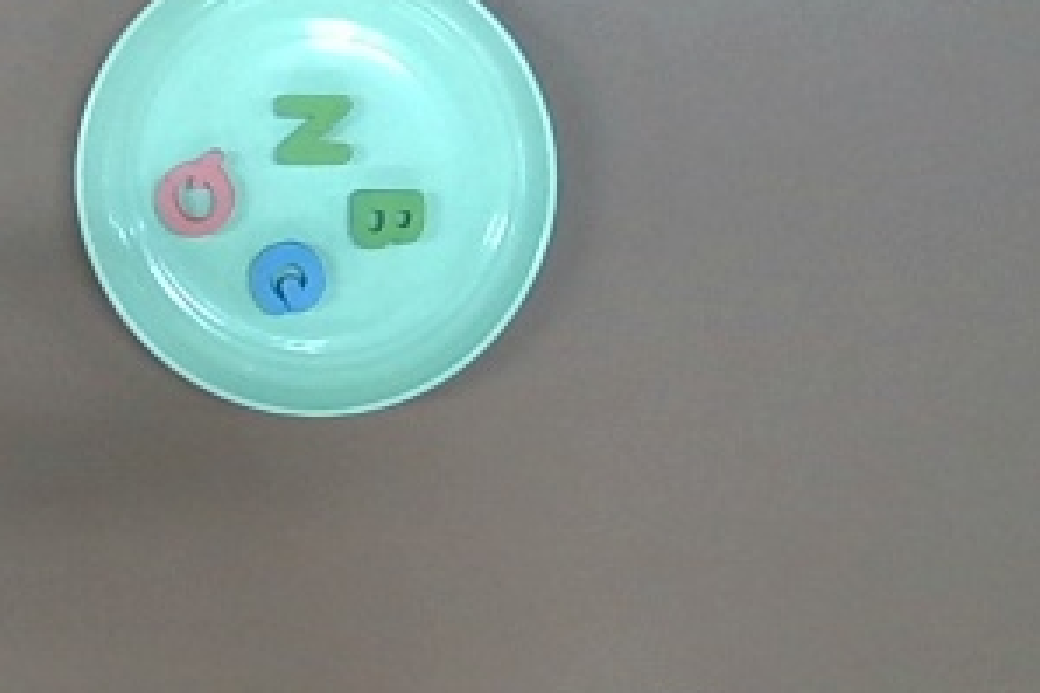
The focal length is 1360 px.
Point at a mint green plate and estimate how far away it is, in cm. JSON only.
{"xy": [313, 145], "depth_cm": 57.8}
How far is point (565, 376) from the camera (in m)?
0.594
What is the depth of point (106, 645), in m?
0.618
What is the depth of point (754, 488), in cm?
59.9
